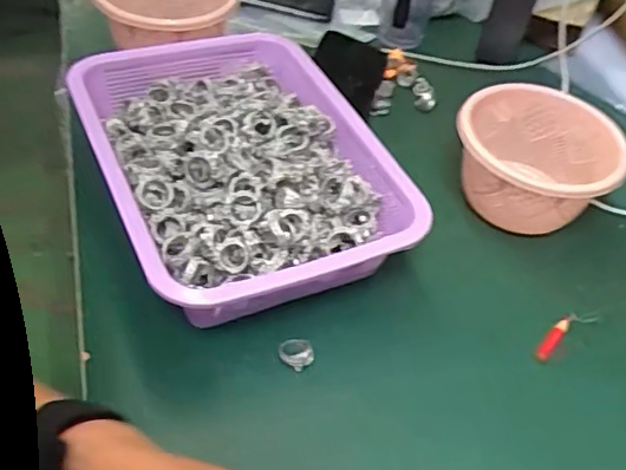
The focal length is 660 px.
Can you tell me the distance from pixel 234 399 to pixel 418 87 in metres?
0.441

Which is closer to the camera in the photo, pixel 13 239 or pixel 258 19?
pixel 258 19

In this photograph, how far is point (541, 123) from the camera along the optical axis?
65.7cm

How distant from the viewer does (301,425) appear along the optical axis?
47.9cm

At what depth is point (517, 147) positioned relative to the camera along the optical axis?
0.677 metres

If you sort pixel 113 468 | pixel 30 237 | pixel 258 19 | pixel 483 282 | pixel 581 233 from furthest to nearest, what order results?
pixel 30 237 → pixel 258 19 → pixel 581 233 → pixel 483 282 → pixel 113 468

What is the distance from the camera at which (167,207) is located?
1.670 feet

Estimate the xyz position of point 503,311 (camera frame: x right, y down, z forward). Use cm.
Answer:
(15.8, 6.3, 54.6)

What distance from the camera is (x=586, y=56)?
0.868 m

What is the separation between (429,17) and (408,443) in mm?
598

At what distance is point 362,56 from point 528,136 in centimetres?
25.8

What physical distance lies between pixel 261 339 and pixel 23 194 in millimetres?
1168

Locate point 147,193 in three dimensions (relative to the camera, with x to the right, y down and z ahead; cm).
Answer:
(-12.8, -3.2, 50.6)

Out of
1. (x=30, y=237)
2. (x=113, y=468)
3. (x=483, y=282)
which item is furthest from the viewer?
(x=30, y=237)

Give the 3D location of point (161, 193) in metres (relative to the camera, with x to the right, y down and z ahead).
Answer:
(-0.118, -0.032, 0.510)

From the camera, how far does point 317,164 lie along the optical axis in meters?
0.554

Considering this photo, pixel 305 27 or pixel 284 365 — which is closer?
pixel 284 365

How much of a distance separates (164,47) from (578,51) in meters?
0.542

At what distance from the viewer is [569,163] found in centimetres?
65.9

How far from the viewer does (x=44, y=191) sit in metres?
1.487

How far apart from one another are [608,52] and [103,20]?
25.92 inches

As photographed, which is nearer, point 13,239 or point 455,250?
point 455,250

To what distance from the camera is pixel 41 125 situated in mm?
1485
